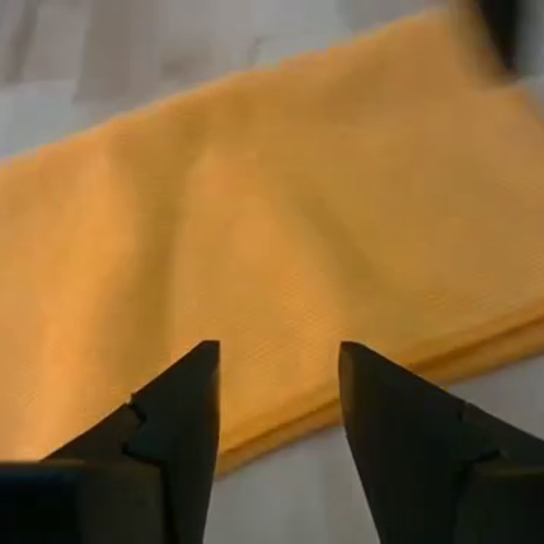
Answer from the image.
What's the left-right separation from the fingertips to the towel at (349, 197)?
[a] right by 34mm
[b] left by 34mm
[a] right by 34mm
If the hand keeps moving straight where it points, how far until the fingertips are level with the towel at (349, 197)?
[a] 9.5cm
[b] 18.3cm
[a] 9.5cm
